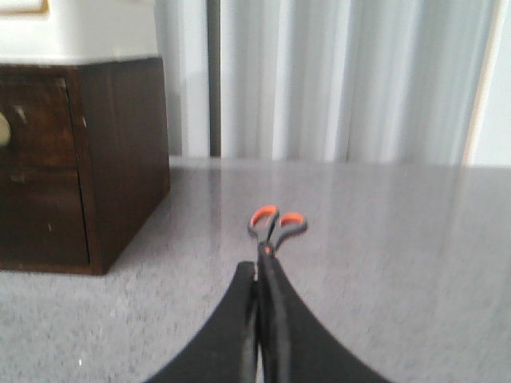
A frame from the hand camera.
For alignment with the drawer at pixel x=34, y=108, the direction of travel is left.
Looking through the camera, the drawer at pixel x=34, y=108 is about thirty-five centimetres away.
